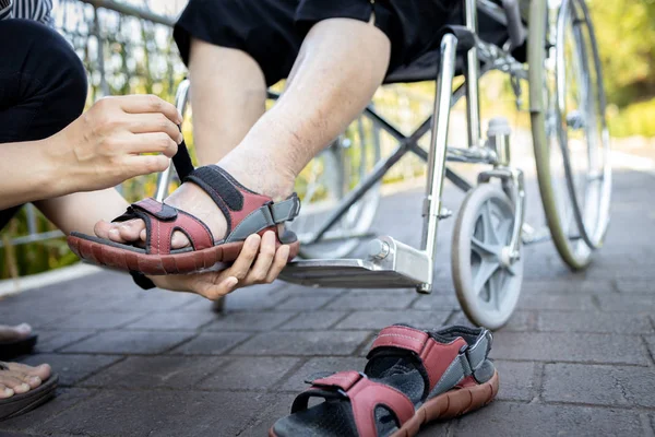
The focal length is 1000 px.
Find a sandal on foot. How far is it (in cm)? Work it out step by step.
Position in the image: (199, 235)
Edges: (79, 255), (299, 204)
Size in pixels = √((299 − 79)² + (255 − 204)²) = 226 px
Physical size ≈ 26.3 cm
Depth = focal length × physical size ÷ size in pixels = 1000 × 26.3 ÷ 226 = 116.4 cm
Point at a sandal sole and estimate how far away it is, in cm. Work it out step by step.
Position in the image: (161, 261)
Edges: (69, 246), (294, 257)
Size in pixels = √((294 − 69)² + (257 − 246)²) = 225 px
Physical size ≈ 25.7 cm
Depth = focal length × physical size ÷ size in pixels = 1000 × 25.7 ÷ 225 = 114.2 cm
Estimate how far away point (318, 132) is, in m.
1.305
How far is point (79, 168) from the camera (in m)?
1.152
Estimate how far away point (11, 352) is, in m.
1.522
